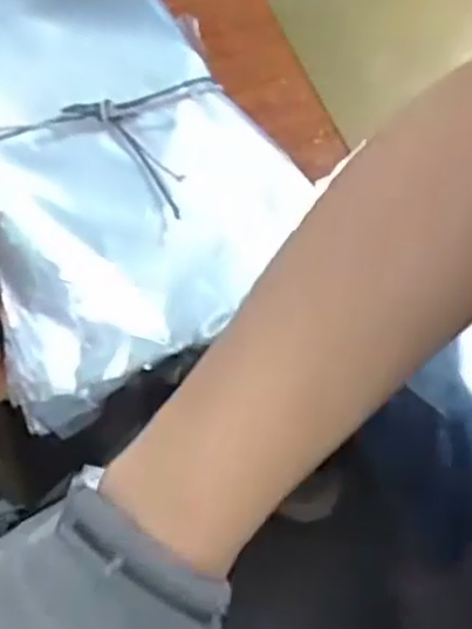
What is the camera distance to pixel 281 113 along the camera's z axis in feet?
1.968

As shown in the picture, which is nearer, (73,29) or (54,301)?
(54,301)

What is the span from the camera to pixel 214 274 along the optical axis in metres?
0.522

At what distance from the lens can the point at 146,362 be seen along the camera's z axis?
493 mm

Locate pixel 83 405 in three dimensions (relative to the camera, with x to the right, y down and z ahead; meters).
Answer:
(-0.092, 0.055, 0.483)

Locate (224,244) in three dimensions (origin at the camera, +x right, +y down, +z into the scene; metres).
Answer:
(-0.008, -0.047, 0.530)

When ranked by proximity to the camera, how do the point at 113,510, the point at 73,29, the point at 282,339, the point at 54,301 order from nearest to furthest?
the point at 113,510, the point at 282,339, the point at 54,301, the point at 73,29

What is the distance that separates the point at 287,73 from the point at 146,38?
0.367ft

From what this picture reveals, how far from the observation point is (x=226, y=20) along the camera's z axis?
628 mm

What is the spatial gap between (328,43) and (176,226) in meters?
0.419

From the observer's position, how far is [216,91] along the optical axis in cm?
57.7

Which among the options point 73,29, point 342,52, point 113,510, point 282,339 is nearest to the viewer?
point 113,510

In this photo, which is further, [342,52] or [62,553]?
[342,52]

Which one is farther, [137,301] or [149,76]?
[149,76]

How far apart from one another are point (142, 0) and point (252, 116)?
123 millimetres

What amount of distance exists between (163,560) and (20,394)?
25.7 cm

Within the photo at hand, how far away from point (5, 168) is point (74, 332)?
120mm

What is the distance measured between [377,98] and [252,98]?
0.373 metres

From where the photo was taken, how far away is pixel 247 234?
53.5cm

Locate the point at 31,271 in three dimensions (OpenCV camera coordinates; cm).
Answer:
(-13.1, -2.8, 50.3)

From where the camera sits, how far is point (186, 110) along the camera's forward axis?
0.554 metres

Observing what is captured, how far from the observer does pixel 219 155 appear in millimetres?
547

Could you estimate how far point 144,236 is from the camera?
20.86 inches
